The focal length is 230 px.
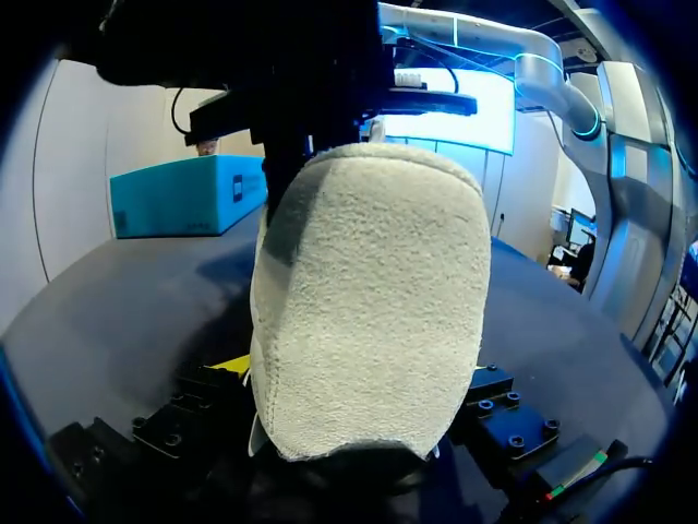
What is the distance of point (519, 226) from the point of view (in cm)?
209.1

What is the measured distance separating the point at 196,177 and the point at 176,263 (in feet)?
0.52

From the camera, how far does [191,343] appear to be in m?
0.14

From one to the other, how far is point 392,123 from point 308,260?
6.577ft

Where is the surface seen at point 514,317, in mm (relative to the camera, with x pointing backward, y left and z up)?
(-202, -184, -55)

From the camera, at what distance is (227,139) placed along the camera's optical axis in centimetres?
212.5

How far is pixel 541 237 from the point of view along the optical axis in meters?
2.09

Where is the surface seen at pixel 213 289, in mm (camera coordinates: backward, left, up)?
(-208, 137, -23)

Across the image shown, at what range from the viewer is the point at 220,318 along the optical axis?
17.1cm

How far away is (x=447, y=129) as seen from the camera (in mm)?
1377

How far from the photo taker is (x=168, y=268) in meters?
0.24

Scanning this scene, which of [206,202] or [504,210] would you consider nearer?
[206,202]

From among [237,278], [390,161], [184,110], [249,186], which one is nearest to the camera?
[390,161]

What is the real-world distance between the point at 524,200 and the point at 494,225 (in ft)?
1.70

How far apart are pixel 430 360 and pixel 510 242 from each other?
112.69 inches

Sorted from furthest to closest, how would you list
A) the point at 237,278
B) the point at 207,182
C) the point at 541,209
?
the point at 541,209, the point at 207,182, the point at 237,278

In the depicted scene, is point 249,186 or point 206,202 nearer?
point 206,202

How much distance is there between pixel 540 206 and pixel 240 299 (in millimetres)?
3071

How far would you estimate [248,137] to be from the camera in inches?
83.86

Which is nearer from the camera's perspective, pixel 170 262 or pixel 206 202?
pixel 170 262

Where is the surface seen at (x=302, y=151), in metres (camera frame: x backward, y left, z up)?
(-0.087, 0.019, 0.049)

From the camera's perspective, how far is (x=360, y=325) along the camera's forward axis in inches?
1.94

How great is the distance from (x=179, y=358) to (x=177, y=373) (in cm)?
1.5
